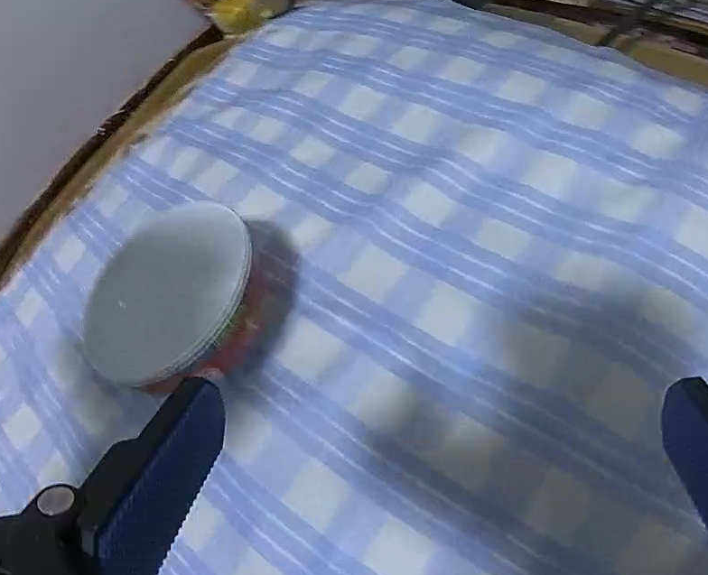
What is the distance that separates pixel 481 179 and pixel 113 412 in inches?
10.47

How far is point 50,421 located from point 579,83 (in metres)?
0.424

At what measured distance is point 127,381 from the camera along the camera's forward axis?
9.83 inches

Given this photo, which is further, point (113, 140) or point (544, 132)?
point (113, 140)

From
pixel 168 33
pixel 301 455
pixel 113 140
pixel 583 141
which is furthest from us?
pixel 168 33

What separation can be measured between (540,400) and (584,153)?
0.156 meters

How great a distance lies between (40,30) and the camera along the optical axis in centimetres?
90.7

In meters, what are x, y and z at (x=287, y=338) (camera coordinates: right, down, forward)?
(-0.036, 0.028, 0.302)

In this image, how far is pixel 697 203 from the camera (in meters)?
0.265

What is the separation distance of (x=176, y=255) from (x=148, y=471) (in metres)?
0.220

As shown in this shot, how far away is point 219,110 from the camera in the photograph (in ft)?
1.433

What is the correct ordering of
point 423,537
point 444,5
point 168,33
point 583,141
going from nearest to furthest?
point 423,537 → point 583,141 → point 444,5 → point 168,33

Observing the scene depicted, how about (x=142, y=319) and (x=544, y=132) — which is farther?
(x=544, y=132)

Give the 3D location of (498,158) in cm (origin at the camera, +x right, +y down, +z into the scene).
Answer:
(8.7, -7.8, 32.4)

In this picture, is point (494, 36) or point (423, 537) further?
point (494, 36)

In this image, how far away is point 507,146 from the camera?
0.326m

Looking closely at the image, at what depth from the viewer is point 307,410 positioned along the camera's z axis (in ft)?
0.915

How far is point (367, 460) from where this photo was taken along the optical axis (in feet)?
0.845

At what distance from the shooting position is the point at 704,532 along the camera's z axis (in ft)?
0.631

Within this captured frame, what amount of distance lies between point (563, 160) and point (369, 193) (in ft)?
0.392

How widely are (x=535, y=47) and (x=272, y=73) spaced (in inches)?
8.58

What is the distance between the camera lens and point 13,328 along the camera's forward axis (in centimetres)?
39.2

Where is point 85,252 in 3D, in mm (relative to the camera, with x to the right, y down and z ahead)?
(-215, -22, 406)
